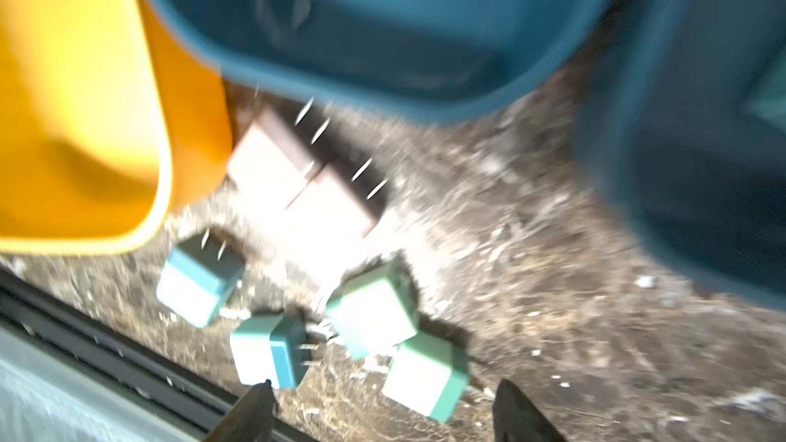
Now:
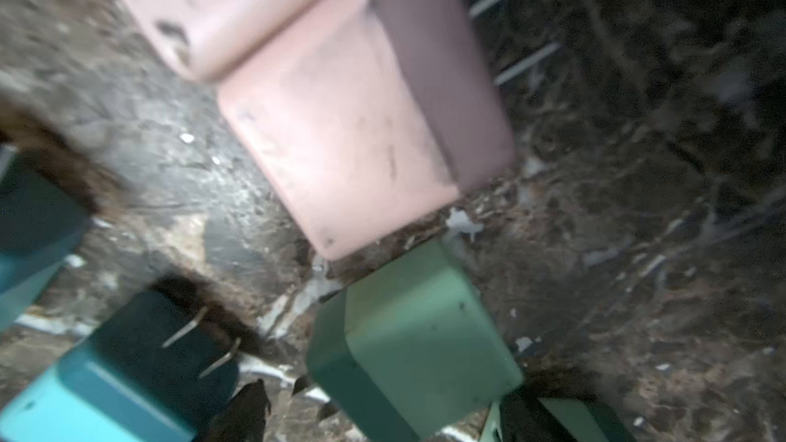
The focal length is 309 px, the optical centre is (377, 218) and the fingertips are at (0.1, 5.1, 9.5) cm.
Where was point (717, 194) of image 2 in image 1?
[511, 214]
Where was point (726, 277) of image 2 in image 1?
[543, 255]
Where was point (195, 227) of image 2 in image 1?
[281, 265]
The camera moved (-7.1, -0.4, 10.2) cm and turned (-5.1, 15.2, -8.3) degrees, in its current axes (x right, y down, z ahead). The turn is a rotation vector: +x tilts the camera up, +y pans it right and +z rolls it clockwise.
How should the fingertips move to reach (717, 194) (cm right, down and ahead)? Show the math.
Same point in image 1: (511, 214)
Lens distortion: small
Without the rotation = (511, 214) rotated by (5.1, -15.2, 8.3) degrees = (423, 200)
Shift in x = 423 - 717 = -294 px
Pixels from centre = 423 - 377 = 46 px
Depth = (focal length × move right - pixels from centre × move ahead) / shift = (309 × (-7.1) - 46 × 10.2) / (-294) = (-2193.9 - 469.2) / (-294) = -2663.1 / (-294) = 9.1 cm
Right of the camera = (x - centre x) × depth / focal length = (717 - 377) × 9.1 / 309 = 10.0 cm
Down from the camera = (y - centre y) × depth / focal length = (194 - 218) × 9.1 / 309 = -0.7 cm
From the fingertips = (right, down, depth) - fingertips = (10.0, -0.7, 9.1) - (0.1, 5.1, 9.5) = (9.9, -5.8, -0.4) cm
Would closing now pinch that exact spot? no
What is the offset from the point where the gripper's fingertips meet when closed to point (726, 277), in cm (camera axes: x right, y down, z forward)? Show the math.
Same point in image 1: (543, 255)
Lens distortion: small
Without the rotation = (543, 255) rotated by (5.1, -15.2, 8.3) degrees = (444, 241)
Shift in x = 444 - 726 = -282 px
Pixels from centre = 444 - 377 = 67 px
Depth = (focal length × move right - pixels from centre × move ahead) / shift = (309 × (-7.1) - 67 × 10.2) / (-282) = (-2193.9 - 683.4) / (-282) = -2877.3 / (-282) = 10.2 cm
Right of the camera ≈ 11.6 cm
Down from the camera ≈ 1.8 cm
From the fingertips = (right, down, depth) - fingertips = (11.6, 1.8, 10.2) - (0.1, 5.1, 9.5) = (11.5, -3.3, 0.7) cm
Would closing now pinch that exact spot? no
